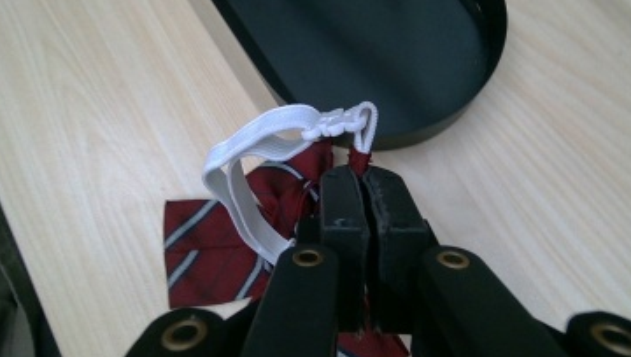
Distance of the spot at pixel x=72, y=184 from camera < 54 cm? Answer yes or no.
Yes
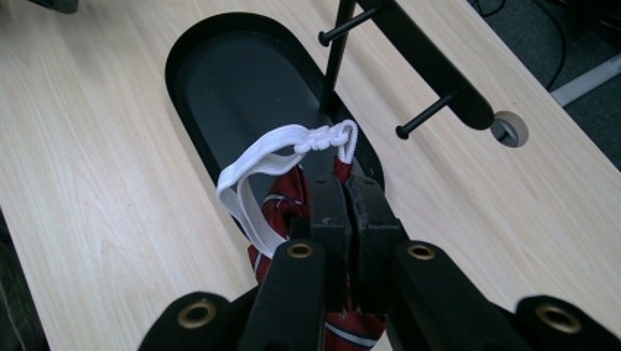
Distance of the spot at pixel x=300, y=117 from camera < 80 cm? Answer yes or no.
Yes
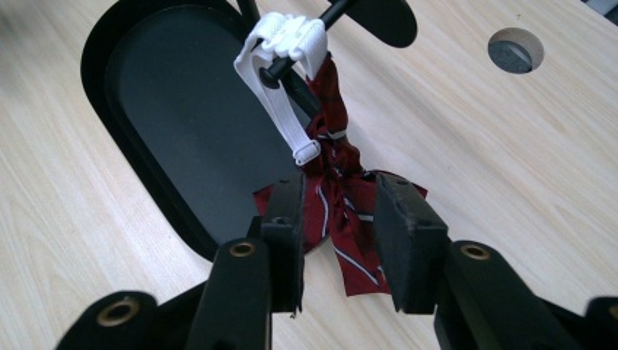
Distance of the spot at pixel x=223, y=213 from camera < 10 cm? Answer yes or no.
No
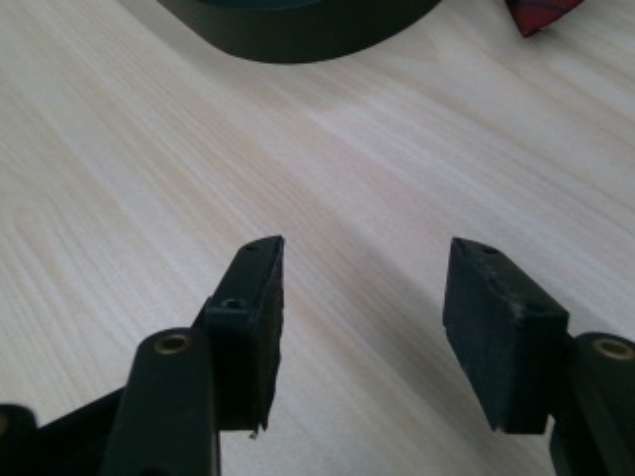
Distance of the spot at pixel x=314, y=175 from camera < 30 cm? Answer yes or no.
Yes
